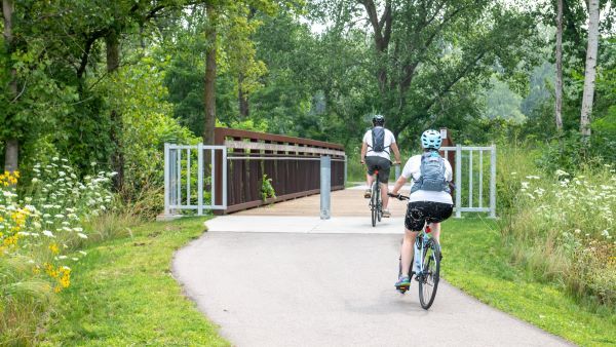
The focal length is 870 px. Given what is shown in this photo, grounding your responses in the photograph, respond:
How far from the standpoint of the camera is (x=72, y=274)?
350 inches

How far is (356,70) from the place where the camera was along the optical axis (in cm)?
4038

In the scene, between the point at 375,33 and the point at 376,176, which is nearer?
the point at 376,176

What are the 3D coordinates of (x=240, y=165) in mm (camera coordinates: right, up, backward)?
(-1233, 141, -15883)

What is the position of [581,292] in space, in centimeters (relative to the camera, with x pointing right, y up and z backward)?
(306, -132, -967)

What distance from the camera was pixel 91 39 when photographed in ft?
49.0

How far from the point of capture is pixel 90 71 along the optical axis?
53.2 ft

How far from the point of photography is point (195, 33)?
59.7 feet

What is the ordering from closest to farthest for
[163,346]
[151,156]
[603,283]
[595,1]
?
[163,346] < [603,283] < [151,156] < [595,1]

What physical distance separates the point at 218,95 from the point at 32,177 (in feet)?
67.6

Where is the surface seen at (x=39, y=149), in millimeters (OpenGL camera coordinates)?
(-4508, 405, -14539)

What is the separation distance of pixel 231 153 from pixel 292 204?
406cm

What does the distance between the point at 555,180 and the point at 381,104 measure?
2598cm

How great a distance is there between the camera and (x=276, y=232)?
1256cm

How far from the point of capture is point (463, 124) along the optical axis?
38844 millimetres

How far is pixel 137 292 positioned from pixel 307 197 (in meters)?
15.0

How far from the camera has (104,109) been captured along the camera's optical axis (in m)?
15.1

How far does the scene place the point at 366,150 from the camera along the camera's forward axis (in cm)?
1334

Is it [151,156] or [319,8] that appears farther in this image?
[319,8]

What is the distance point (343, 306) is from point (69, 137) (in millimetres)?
8283

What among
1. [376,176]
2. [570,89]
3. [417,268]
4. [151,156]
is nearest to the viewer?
[417,268]

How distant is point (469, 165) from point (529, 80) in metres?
27.4

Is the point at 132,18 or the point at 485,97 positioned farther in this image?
the point at 485,97
